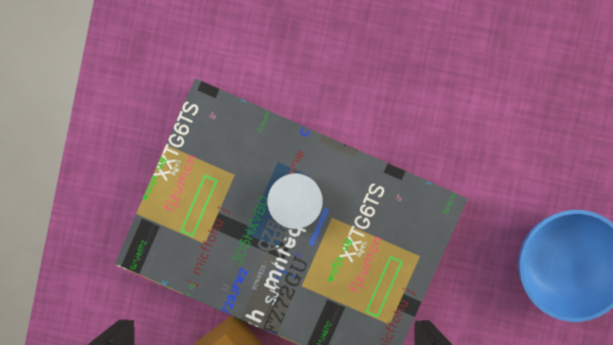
From the camera, how far is the bowl @ (569, 265) in cm? Return JSON.

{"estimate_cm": 33.3}

From the camera, how far is the cap @ (295, 200) in cm? Return JSON.

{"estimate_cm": 29.9}

From the camera, how far is the book @ (274, 266) in cm? Return JSON.

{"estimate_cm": 31.8}

From the camera, how far is the surface at (274, 62) in cm? Return JSON.

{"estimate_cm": 33.3}

From the camera, how far is the surface at (313, 284) in cm? Return JSON.

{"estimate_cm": 31.8}

From the camera, how far is the surface at (67, 214) in cm? Return JSON.

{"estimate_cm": 33.5}

How far does the surface at (480, 241) lie from the point of view of this shot in cm? Return JSON.

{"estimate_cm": 33.6}

